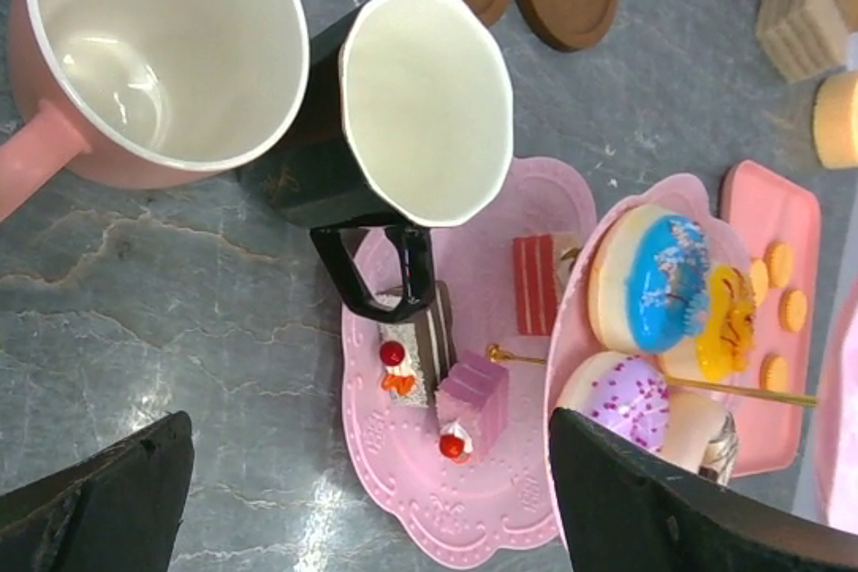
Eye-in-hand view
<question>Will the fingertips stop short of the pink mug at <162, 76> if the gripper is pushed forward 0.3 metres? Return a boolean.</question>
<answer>false</answer>
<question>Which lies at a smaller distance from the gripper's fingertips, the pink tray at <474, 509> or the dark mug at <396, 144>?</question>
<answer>the dark mug</answer>
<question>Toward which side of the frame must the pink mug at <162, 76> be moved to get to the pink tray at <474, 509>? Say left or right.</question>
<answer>right</answer>
